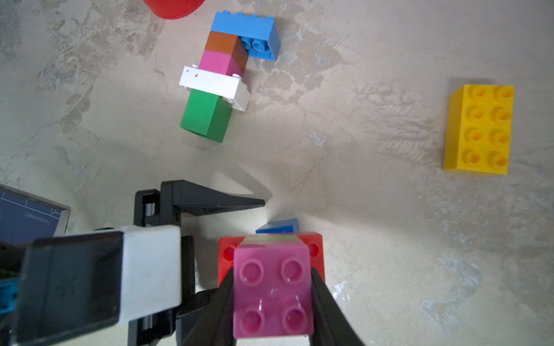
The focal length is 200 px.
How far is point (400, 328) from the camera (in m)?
0.170
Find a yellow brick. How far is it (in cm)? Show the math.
Pixel: (479, 129)
Opposite edges: (475, 171), (482, 84)
Size in pixels = sqrt((482 - 475)**2 + (171 - 84)**2) = 87 px
Real size ~ 6.3 cm
Distance = focal length * real size / size in pixels = 200 * 6.3 / 87 = 14.5 cm
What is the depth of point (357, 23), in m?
0.199
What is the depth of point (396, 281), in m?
0.173
